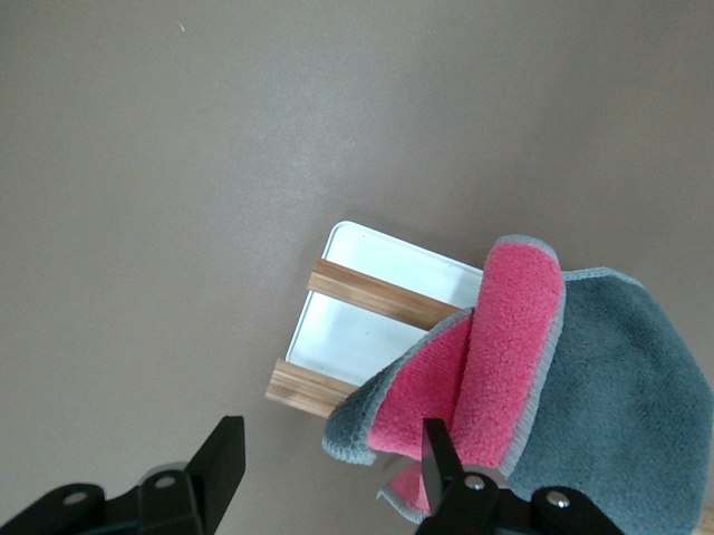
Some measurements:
Going straight from the surface at (69,128) to the cloth at pixel (590,368) covers 12.4 inches.
The cloth at pixel (590,368) appears at a camera distance of 6.9 inches.
The distance separating the surface at (465,147) and the surface at (201,308) is roughly 7.8 inches.
The distance of the surface at (45,448) from the surface at (247,439) is about 5.1 inches.
The surface at (247,439) sits 11.2 inches from the camera.
The estimated depth of the surface at (457,213) from the camera is 11.1 inches.
The camera is separated from the surface at (465,147) by 11.0 inches.
